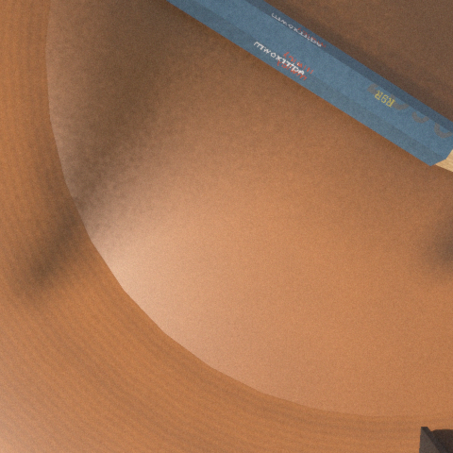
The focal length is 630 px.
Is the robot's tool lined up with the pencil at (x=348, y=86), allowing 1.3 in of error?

No

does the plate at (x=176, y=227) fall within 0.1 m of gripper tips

Yes

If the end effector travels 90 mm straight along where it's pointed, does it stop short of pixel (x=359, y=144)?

No

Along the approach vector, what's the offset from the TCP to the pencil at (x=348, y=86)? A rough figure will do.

3 cm

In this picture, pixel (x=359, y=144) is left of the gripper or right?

Right

